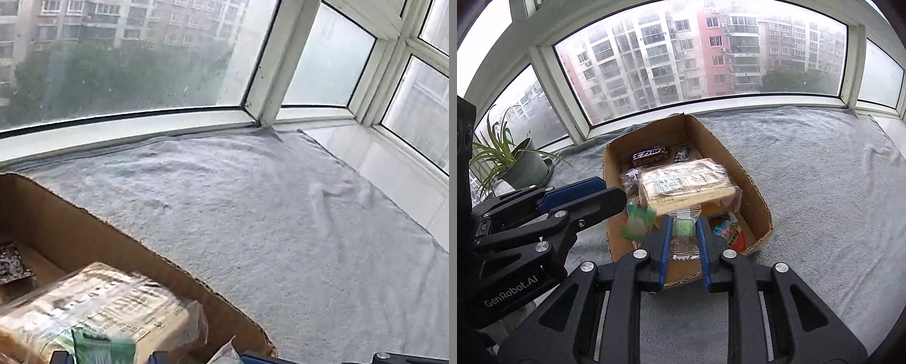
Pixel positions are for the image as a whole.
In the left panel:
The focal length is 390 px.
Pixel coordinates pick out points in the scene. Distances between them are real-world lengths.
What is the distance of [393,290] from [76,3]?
0.519m

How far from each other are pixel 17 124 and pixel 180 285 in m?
0.293

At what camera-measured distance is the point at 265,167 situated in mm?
622

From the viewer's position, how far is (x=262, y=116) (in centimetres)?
77.3

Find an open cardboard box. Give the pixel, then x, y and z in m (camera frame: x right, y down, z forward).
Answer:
(49, 211), at (-0.133, 0.020, 0.276)

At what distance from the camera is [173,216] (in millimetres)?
412

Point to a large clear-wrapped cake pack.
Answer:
(93, 314)

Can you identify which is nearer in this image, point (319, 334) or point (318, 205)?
point (319, 334)

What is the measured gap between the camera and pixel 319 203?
1.928 feet

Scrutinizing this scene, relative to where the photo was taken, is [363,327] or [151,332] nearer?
[151,332]

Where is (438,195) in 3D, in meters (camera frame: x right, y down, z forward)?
(0.643, 0.003, 1.031)

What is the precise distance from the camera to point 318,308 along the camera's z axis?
1.253 feet

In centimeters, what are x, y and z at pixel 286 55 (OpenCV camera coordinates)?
(12.8, -24.2, 71.6)

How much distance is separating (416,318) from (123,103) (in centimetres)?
48.8

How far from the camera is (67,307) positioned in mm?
187

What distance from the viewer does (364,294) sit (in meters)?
0.437

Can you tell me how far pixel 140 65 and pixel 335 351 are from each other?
0.426m

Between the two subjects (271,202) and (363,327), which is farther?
(271,202)

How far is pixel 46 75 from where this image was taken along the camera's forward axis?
406mm
